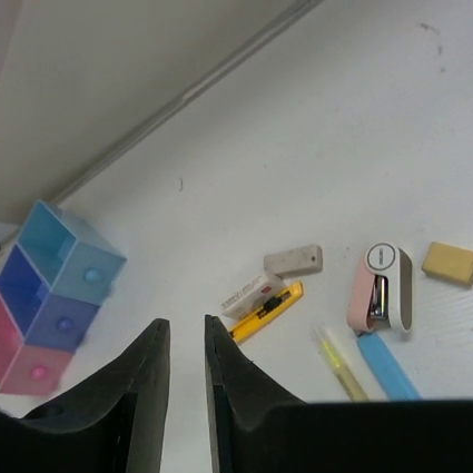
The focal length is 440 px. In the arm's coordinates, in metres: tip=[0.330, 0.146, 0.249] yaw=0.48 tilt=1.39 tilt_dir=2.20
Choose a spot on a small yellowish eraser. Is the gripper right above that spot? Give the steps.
Small yellowish eraser: pixel (446, 262)
Where the gripper would land: (416, 405)
Gap right in the picture ≈ 0.046 m
Gap up in the picture ≈ 0.089 m
Picture right, in the arm's axes = (cos(yaw), sin(yaw)) = (cos(0.48), sin(0.48)) = (0.887, 0.462)
Picture up, in the arm's axes = (-sin(yaw), cos(yaw)) = (-0.462, 0.887)
Move = gap right × picture right + gap up × picture up = 0.046 × (0.887, 0.462) + 0.089 × (-0.462, 0.887) = (0.000, 0.100) m
Target = tip + move = (0.330, 0.146) + (0.000, 0.100) = (0.330, 0.246) m
Distance to move = √(0.000² + 0.100²) = 0.100 m
Lined up (within 0.02 m)? 0.100 ≥ 0.02, so no
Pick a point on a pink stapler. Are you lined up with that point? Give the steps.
Pink stapler: pixel (382, 297)
Where the gripper would land: (416, 405)
Gap right in the picture ≈ 0.000 m
Gap up in the picture ≈ 0.073 m
Picture right, in the arm's axes = (cos(yaw), sin(yaw)) = (cos(0.48), sin(0.48)) = (0.887, 0.462)
Picture up, in the arm's axes = (-sin(yaw), cos(yaw)) = (-0.462, 0.887)
Move = gap right × picture right + gap up × picture up = 0.000 × (0.887, 0.462) + 0.073 × (-0.462, 0.887) = (-0.034, 0.065) m
Target = tip + move = (0.330, 0.146) + (-0.034, 0.065) = (0.296, 0.211) m
Distance to move = √((-0.034)² + 0.065²) = 0.073 m
Lined up (within 0.02 m)? 0.073 ≥ 0.02, so no
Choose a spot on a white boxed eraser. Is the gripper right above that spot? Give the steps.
White boxed eraser: pixel (303, 260)
Where the gripper would land: (416, 405)
Gap right in the picture ≈ -0.061 m
Gap up in the picture ≈ 0.128 m
Picture right, in the arm's axes = (cos(yaw), sin(yaw)) = (cos(0.48), sin(0.48)) = (0.887, 0.462)
Picture up, in the arm's axes = (-sin(yaw), cos(yaw)) = (-0.462, 0.887)
Move = gap right × picture right + gap up × picture up = -0.061 × (0.887, 0.462) + 0.128 × (-0.462, 0.887) = (-0.113, 0.085) m
Target = tip + move = (0.330, 0.146) + (-0.113, 0.085) = (0.217, 0.231) m
Distance to move = √((-0.113)² + 0.085²) = 0.141 m
Lined up (within 0.02 m)? 0.141 ≥ 0.02, so no
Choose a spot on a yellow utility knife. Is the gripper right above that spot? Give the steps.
Yellow utility knife: pixel (263, 316)
Where the gripper would land: (416, 405)
Gap right in the picture ≈ -0.111 m
Gap up in the picture ≈ 0.092 m
Picture right, in the arm's axes = (cos(yaw), sin(yaw)) = (cos(0.48), sin(0.48)) = (0.887, 0.462)
Picture up, in the arm's axes = (-sin(yaw), cos(yaw)) = (-0.462, 0.887)
Move = gap right × picture right + gap up × picture up = -0.111 × (0.887, 0.462) + 0.092 × (-0.462, 0.887) = (-0.141, 0.030) m
Target = tip + move = (0.330, 0.146) + (-0.141, 0.030) = (0.189, 0.176) m
Distance to move = √((-0.141)² + 0.030²) = 0.144 m
Lined up (within 0.02 m)? 0.144 ≥ 0.02, so no
